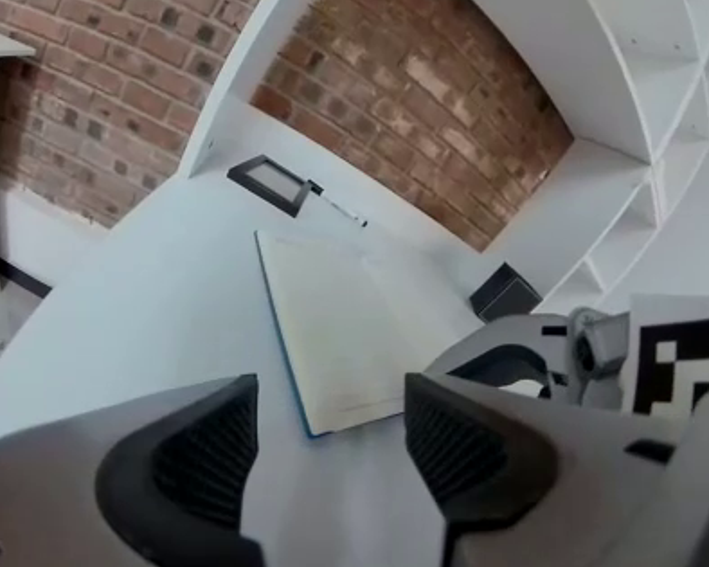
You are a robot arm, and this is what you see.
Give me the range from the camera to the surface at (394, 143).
22.5 in
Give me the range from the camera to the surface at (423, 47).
17.3 in
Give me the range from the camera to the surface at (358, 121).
20.6 in
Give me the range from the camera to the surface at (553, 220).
22.8 in
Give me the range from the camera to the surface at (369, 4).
14.5 in
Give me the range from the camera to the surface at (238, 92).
10.6 in
